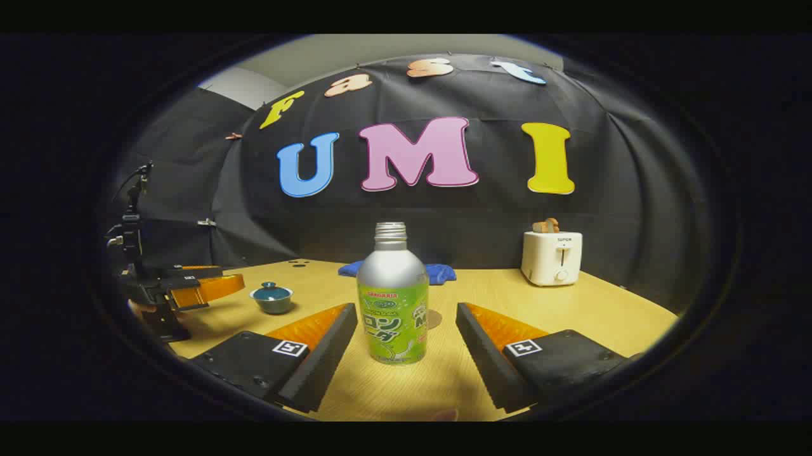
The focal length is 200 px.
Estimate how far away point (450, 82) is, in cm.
57.0
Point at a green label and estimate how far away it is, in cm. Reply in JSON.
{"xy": [393, 306], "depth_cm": 18.2}
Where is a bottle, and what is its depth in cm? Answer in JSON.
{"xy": [393, 277], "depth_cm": 18.2}
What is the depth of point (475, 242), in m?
0.65
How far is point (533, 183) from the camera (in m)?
0.56
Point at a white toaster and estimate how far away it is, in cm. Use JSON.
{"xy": [550, 251], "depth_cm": 40.7}
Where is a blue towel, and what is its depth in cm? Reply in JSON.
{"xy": [441, 273], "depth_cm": 57.1}
